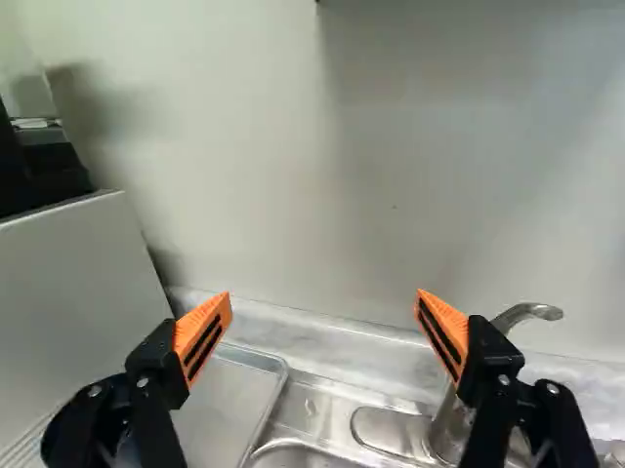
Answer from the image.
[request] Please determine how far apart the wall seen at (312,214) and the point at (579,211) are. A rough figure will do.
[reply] That's roughly 12 in.
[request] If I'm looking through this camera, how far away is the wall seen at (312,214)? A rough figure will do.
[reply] I'd say 14 in.
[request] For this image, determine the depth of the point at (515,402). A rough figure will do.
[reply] It's 4 in away.
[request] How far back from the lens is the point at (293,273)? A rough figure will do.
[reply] Its depth is about 16 in.
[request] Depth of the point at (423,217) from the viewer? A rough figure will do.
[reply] 12 in from the camera.
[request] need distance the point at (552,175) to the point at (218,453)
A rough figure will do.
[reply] 21 in
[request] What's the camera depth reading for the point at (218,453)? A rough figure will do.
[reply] It's 12 in away.
